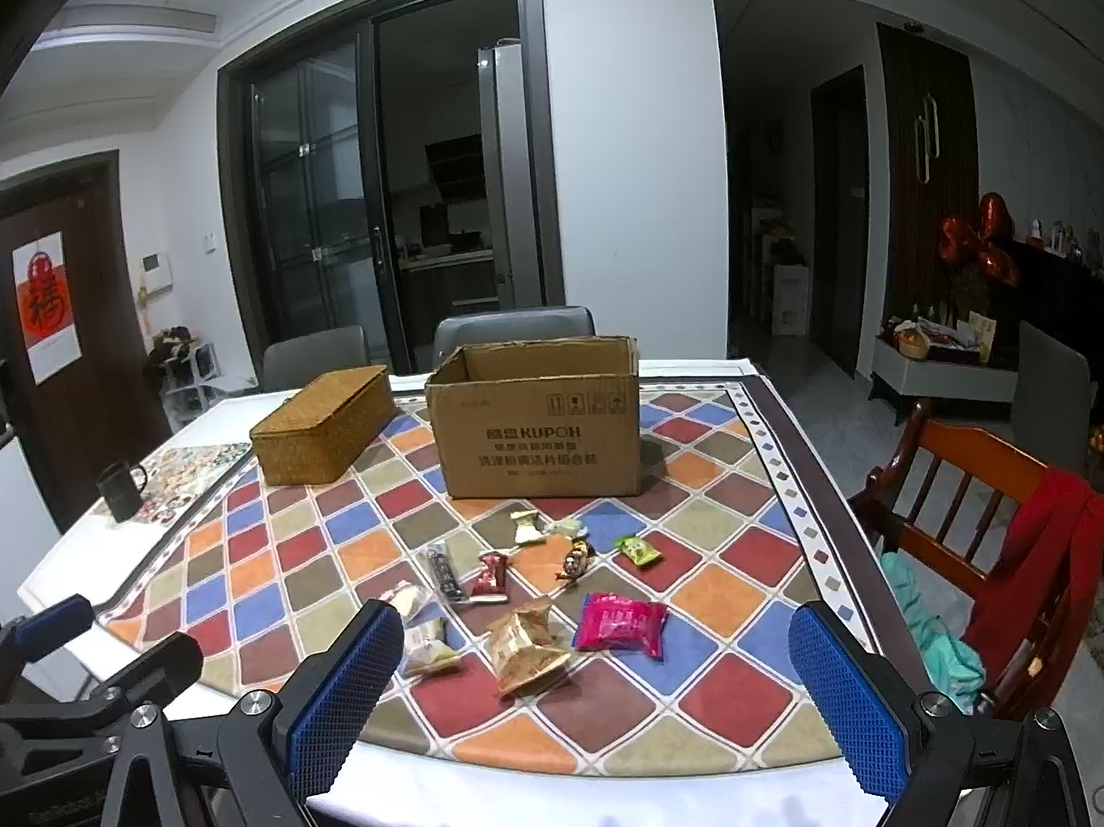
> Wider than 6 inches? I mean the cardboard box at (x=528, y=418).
Yes.
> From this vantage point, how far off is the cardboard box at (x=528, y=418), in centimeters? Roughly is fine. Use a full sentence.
The cardboard box at (x=528, y=418) lies at roughly 49 centimeters from the camera.
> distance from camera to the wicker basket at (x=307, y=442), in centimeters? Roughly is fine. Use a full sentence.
The estimated depth of the wicker basket at (x=307, y=442) from the camera is 58 centimeters.
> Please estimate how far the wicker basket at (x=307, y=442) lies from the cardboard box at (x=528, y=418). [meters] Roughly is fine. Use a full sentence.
The distance of the wicker basket at (x=307, y=442) from the cardboard box at (x=528, y=418) is about 0.35 meters.
